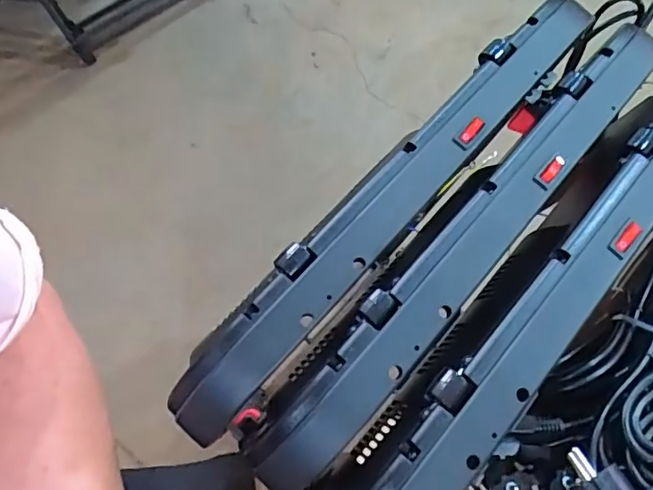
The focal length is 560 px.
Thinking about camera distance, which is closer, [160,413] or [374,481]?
[374,481]

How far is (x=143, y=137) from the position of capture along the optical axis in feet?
5.302

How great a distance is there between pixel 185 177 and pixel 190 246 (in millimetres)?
197

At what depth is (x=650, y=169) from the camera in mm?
386

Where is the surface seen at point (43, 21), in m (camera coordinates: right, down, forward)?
(-0.886, -0.710, 1.841)

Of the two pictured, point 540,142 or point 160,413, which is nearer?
point 540,142

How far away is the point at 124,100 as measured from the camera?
1615 mm

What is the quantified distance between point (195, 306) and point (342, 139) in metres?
0.611

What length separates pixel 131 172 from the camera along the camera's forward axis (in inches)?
63.72

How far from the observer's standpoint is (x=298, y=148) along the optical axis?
1.614 meters

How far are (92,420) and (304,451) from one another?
0.149 m

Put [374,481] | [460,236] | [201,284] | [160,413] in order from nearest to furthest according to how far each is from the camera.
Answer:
[374,481]
[460,236]
[160,413]
[201,284]

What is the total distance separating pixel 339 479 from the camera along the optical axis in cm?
37.0

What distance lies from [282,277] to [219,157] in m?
1.294

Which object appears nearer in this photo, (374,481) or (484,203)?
(374,481)

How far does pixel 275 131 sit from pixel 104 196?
499 mm

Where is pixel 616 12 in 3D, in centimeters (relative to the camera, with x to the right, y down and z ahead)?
(30.6, -24.5, 55.5)

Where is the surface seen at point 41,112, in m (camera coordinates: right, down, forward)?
(-0.797, -0.377, 1.658)

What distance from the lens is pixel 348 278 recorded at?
1.245ft

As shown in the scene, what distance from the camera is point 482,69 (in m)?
0.421

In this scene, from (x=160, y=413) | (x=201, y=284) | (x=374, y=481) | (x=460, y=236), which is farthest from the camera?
(x=201, y=284)

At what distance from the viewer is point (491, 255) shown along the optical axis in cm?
37.4

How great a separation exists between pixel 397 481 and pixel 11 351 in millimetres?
248
